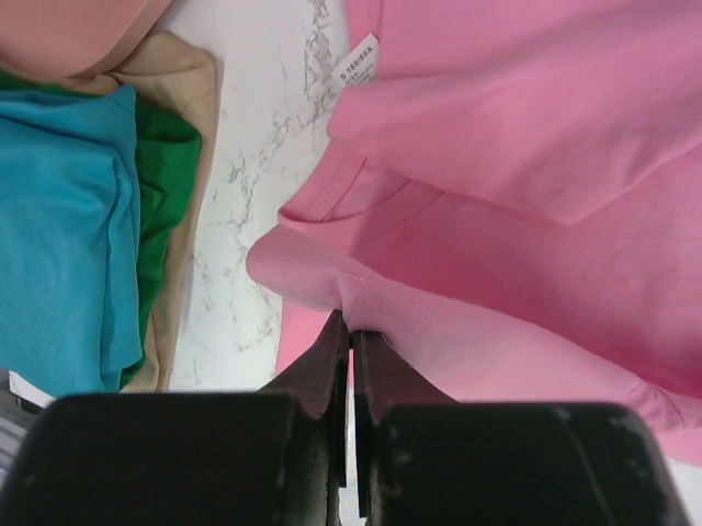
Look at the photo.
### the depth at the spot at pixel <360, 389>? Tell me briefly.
It's roughly 8.0cm from the lens.

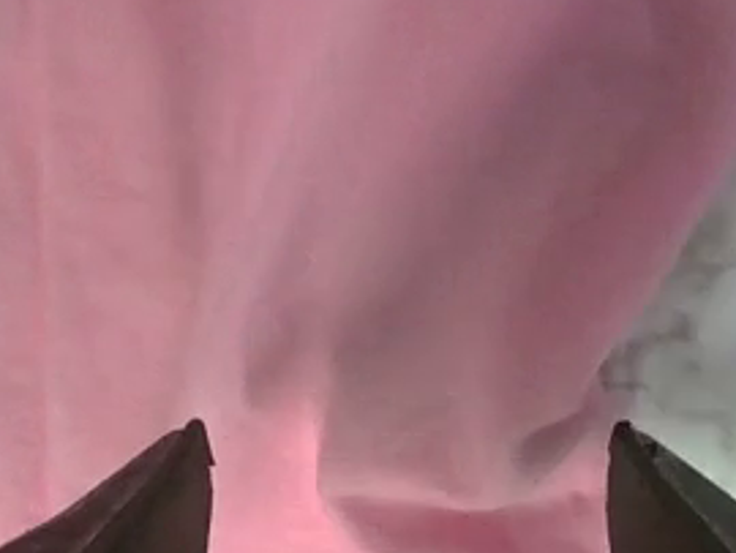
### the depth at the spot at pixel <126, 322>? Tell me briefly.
It's roughly 17.7cm from the lens.

